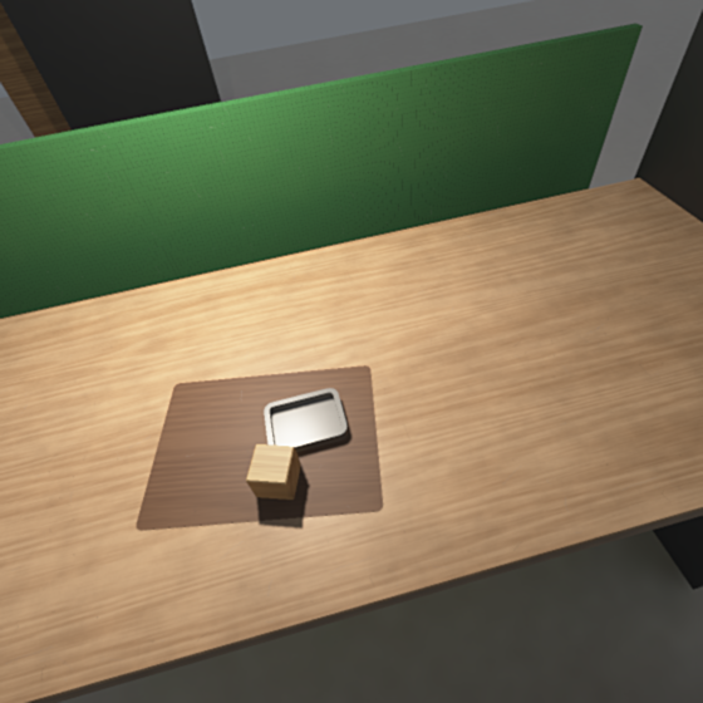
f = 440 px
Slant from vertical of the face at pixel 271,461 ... 90 deg
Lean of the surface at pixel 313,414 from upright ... 90 deg
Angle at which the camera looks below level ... 49 deg
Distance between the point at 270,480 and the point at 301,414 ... 0.117 meters
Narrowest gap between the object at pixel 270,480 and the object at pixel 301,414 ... 0.008 meters
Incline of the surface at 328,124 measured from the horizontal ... 90 deg
